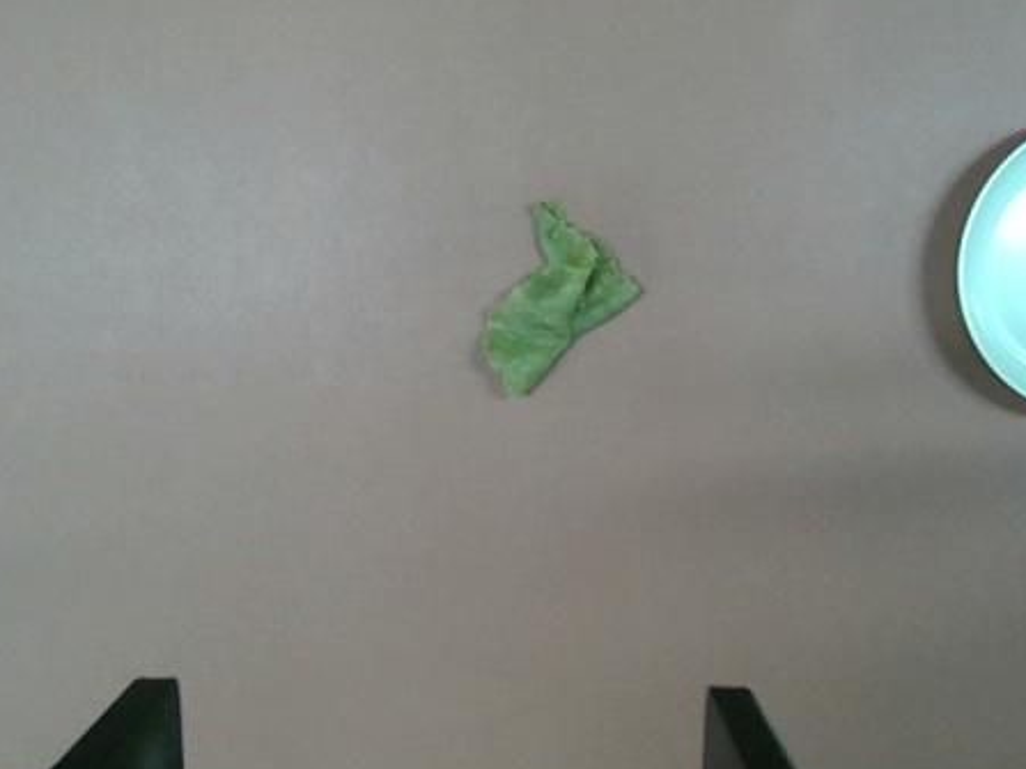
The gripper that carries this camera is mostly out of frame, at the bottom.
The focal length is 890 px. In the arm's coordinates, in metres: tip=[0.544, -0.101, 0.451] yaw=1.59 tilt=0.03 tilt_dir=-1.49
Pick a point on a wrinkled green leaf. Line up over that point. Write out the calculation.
Wrinkled green leaf: pixel (581, 288)
Going straight down, the gripper lands at: (509, 425)
Offset right in the image: about 0.050 m
Offset up in the image: about 0.093 m
Image right, in the arm's axes = (cos(yaw), sin(yaw)) = (cos(1.59), sin(1.59)) = (-0.019, 1.000)
Image up, in the arm's axes = (-sin(yaw), cos(yaw)) = (-1.000, -0.019)
Move = offset right * image right + offset up * image up = 0.050 * (-0.019, 1.000) + 0.093 * (-1.000, -0.019) = (-0.094, 0.048) m
New position = tip + move = (0.544, -0.101) + (-0.094, 0.048) = (0.450, -0.053) m
Length of the move = sqrt((-0.094)^2 + 0.048^2) = 0.106 m
Already lined up (within 0.02 m)? 0.106 >= 0.02, so no
